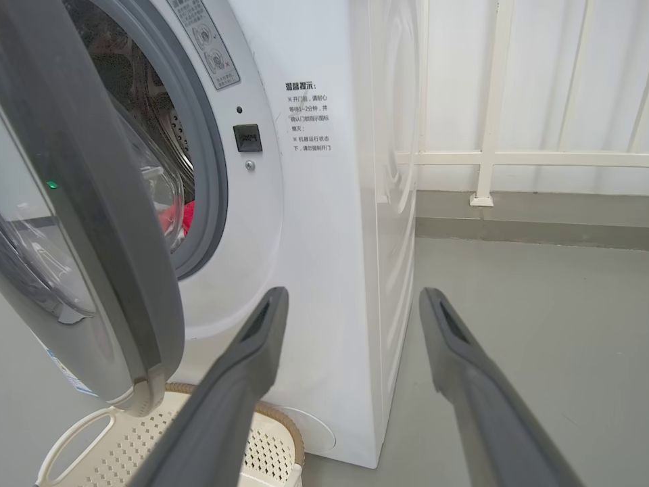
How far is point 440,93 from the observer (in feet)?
3.710

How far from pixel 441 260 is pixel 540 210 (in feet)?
1.312

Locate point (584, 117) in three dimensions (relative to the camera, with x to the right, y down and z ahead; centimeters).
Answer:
(81.5, -39.8, 101.2)

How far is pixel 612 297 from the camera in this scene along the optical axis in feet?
2.448

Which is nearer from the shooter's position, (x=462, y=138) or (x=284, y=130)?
(x=284, y=130)

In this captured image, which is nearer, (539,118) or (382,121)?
(382,121)

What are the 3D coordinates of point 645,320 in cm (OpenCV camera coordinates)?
(70.6, 16.8, 66.1)

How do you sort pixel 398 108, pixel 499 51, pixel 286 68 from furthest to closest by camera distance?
1. pixel 499 51
2. pixel 398 108
3. pixel 286 68

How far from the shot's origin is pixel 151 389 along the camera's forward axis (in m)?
0.206

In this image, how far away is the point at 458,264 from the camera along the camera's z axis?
955 mm

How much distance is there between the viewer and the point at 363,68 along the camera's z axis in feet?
0.801

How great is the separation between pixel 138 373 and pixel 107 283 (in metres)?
0.064

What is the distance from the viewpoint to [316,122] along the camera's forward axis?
0.246 metres

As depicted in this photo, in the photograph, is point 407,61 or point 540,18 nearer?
point 407,61

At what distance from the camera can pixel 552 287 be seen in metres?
0.813

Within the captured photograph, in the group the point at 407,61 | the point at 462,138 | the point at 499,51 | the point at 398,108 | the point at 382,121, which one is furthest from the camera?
the point at 462,138

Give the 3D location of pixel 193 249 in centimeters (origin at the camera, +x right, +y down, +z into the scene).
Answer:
(-14.4, 0.8, 37.0)

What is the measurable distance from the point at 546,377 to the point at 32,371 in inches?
43.05

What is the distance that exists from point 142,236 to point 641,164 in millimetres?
1315

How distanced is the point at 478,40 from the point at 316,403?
3.761 feet

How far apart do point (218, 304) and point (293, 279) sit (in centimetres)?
13.2

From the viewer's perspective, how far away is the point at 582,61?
930 millimetres

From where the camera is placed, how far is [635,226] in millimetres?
895
